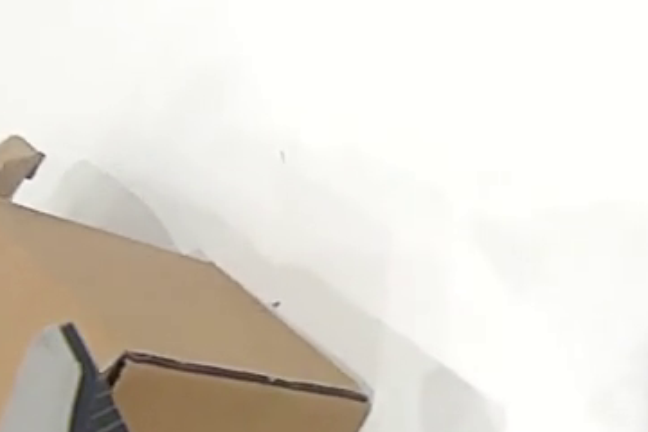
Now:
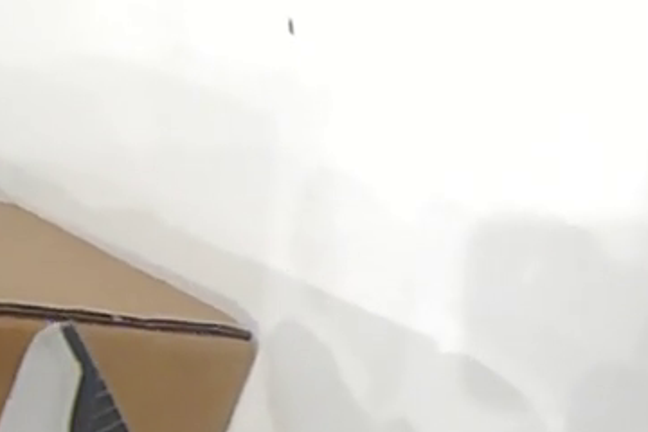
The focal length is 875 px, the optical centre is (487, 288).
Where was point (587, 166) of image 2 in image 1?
out of view
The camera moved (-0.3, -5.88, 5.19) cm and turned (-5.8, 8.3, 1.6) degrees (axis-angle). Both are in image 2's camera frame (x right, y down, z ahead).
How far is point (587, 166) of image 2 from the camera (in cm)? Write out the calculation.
Match in image 1: out of view, so can't triangulate
Estimated depth: about 16.4 cm
